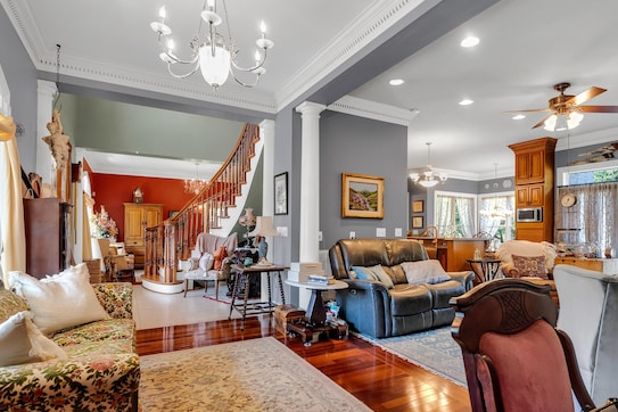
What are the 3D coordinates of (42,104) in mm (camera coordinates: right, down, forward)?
(-2732, -1043, 3819)

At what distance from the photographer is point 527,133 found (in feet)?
20.2

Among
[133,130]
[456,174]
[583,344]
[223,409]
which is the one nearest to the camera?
[583,344]

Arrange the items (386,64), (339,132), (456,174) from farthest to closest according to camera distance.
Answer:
(456,174) > (339,132) > (386,64)

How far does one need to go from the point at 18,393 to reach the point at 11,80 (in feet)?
9.81

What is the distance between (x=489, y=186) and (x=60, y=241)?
10019 mm

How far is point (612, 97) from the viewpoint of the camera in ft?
14.5

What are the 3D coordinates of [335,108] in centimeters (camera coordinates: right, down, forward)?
(36, -128, 469)

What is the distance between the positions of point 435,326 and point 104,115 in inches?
268

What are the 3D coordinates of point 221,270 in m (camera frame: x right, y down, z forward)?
(-1.41, 1.05, 5.75)

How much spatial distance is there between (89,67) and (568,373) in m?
4.77

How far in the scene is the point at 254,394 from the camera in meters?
2.38

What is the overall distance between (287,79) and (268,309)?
9.76 feet

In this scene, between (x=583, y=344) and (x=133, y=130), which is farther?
(x=133, y=130)

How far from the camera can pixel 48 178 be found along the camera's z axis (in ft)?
12.8

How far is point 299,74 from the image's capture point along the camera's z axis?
13.5 feet

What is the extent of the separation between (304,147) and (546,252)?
4.02m

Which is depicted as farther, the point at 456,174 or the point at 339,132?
the point at 456,174

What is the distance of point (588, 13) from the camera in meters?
2.74

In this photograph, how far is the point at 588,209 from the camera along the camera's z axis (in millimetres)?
6008

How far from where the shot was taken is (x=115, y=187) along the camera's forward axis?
431 inches

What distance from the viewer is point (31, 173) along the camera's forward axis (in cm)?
343

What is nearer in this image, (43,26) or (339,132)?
(43,26)
